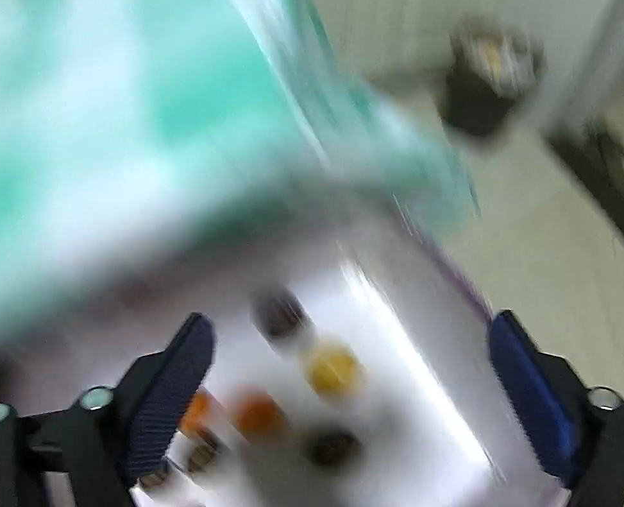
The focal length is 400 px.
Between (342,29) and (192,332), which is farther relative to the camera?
(342,29)

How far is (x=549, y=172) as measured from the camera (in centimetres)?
95.0

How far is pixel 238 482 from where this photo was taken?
27.4 centimetres

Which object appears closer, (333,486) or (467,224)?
(333,486)

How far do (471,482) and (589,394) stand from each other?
0.877ft

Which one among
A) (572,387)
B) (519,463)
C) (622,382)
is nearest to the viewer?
(572,387)

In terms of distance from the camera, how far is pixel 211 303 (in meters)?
0.28

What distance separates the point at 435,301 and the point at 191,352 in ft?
0.76

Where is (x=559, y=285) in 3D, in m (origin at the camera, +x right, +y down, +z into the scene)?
(0.574, 0.089, 0.793)

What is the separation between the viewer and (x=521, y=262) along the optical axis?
0.82 meters

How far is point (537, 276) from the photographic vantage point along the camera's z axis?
804 millimetres

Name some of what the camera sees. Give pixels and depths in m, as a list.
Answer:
- pale floor (561, 251): 0.834 m

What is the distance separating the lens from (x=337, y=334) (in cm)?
33.2

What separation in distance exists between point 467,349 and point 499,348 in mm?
202

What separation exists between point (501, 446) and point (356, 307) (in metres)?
0.18

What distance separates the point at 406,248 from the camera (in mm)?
297

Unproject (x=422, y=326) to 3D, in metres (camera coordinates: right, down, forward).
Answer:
(0.094, 0.064, 0.325)

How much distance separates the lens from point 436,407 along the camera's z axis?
299 millimetres
